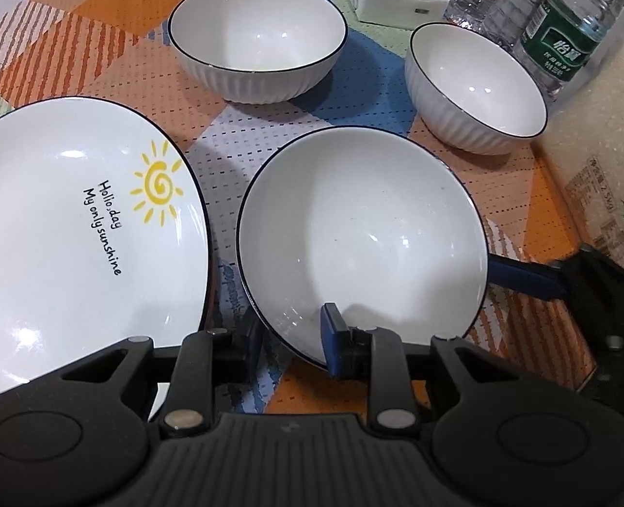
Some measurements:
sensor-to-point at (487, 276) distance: 16 cm.
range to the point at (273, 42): 24 cm.
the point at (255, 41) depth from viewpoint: 24 cm.
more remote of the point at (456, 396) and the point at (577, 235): The point at (577, 235).
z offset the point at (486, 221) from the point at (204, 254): 9 cm.
